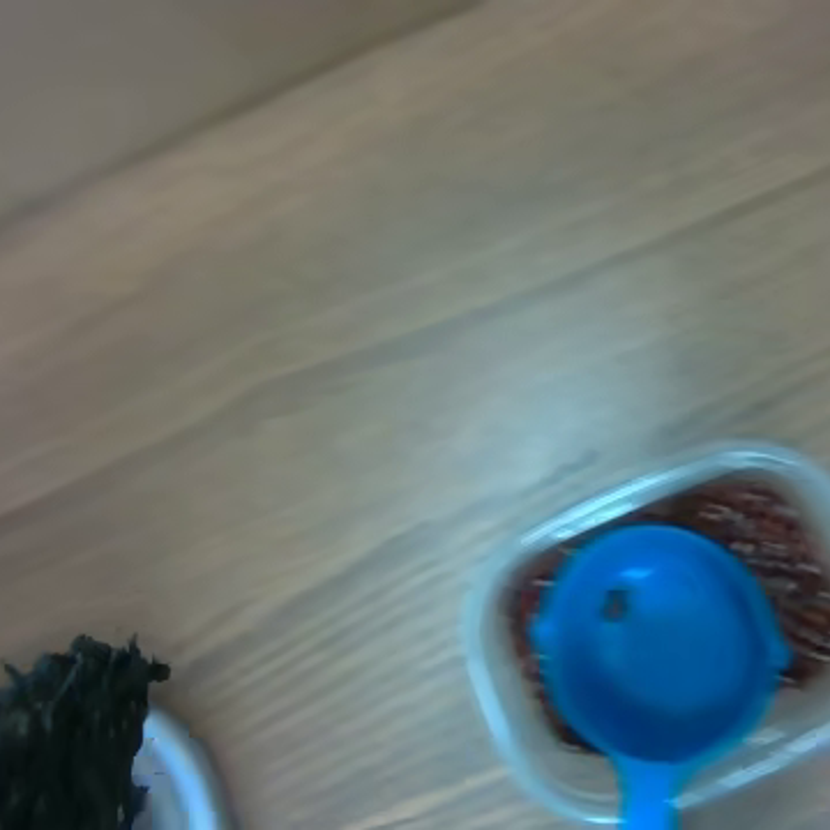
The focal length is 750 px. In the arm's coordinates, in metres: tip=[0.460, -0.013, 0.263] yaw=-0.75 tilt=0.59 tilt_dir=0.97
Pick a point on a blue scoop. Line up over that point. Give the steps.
Blue scoop: pixel (655, 637)
Where the gripper would land: (569, 575)
Gap right in the image ~ 0.034 m
Gap up in the image ~ -0.025 m
Image right, in the arm's axes = (cos(yaw), sin(yaw)) = (cos(-0.75), sin(-0.75)) = (0.732, -0.682)
Image up, in the arm's axes = (-sin(yaw), cos(yaw)) = (0.682, 0.732)
Move = gap right * image right + gap up * image up = 0.034 * (0.732, -0.682) + (-0.025) * (0.682, 0.732) = (0.008, -0.041) m
Goal = tip + move = (0.460, -0.013) + (0.008, -0.041) = (0.468, -0.054) m
Distance to move = sqrt(0.008**2 + (-0.041)**2) = 0.042 m
Already lined up (within 0.02 m)? 0.042 >= 0.02, so no
